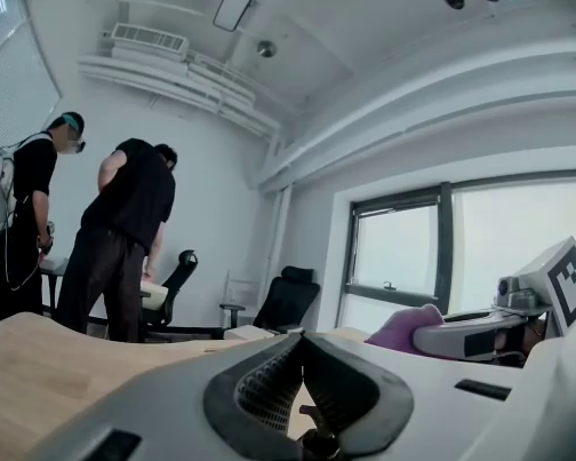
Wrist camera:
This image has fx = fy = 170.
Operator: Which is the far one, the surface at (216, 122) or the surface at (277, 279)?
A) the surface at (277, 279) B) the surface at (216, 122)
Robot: B
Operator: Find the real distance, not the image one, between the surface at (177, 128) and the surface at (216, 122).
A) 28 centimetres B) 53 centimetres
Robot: B
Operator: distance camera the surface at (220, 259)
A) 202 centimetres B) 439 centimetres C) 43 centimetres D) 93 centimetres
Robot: A
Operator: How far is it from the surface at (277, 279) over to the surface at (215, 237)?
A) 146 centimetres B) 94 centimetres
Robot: B
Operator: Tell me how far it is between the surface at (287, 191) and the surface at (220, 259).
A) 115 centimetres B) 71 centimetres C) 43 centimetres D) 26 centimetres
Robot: A
